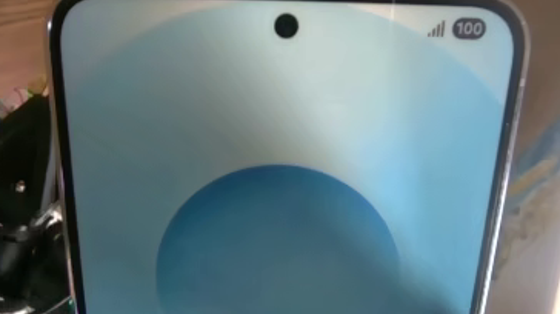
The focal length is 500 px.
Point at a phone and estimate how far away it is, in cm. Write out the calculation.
Location: (285, 119)
Opposite edges: (66, 226), (497, 226)
Span in pixels = 497 - 66 = 431 px
Real span ≈ 6.8 cm
Depth = focal length · real span / span in pixels = 500 · 6.8 / 431 = 7.9 cm
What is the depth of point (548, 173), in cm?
275.6
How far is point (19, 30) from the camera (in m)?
0.674
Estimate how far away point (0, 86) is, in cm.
74.9
